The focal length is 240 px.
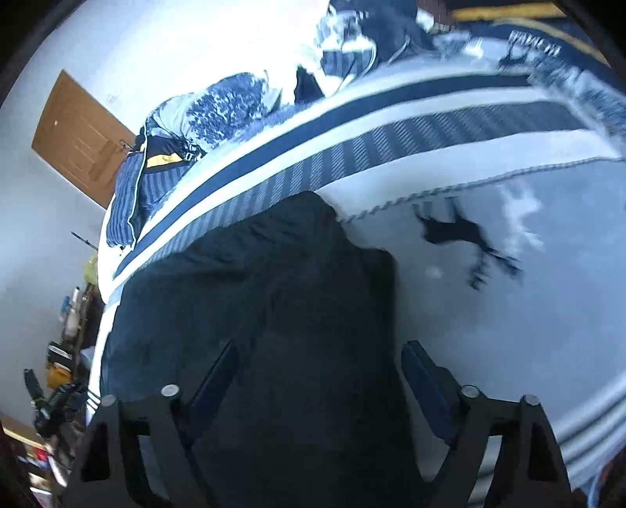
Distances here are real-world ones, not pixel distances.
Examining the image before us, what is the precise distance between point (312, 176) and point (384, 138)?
121mm

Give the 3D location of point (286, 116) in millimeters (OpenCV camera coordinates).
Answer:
(-77, -405, 518)

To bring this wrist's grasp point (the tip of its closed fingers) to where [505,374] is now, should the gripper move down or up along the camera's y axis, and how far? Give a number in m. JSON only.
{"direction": "down", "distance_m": 0.037}

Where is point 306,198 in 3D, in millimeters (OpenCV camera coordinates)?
(-12, -84, 257)

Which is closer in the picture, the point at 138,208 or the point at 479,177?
the point at 479,177

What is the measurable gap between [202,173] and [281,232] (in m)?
0.570

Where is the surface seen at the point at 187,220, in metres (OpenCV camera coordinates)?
(-0.307, -0.126, 0.500)

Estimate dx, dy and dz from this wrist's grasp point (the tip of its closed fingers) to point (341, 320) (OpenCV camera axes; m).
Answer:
(0.016, -0.005, 0.033)

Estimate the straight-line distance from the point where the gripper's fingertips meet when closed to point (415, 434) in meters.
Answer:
0.106

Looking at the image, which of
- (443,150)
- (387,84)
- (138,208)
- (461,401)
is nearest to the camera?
(461,401)

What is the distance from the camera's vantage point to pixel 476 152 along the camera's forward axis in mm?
213

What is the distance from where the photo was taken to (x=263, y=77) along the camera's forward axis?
50.7cm

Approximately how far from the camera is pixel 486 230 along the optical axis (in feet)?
0.572

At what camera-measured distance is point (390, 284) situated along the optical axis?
0.613 ft

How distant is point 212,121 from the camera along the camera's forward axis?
2.031ft

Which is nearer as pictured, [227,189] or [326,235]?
[326,235]

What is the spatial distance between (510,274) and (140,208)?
111.1cm

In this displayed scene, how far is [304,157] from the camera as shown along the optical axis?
0.368m

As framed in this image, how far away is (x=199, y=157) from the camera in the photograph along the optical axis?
773mm

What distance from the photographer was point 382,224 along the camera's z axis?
232 millimetres

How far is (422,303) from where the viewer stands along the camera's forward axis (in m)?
0.179

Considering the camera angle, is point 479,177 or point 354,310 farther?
point 479,177

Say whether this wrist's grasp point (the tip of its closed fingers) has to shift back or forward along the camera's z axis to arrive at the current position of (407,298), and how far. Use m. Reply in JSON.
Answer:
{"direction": "forward", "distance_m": 0.058}

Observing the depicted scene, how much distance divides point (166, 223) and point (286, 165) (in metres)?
0.446

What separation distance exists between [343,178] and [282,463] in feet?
0.997

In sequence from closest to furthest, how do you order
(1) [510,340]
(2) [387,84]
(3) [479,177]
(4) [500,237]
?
(1) [510,340] < (4) [500,237] < (3) [479,177] < (2) [387,84]

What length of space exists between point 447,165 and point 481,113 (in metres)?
0.150
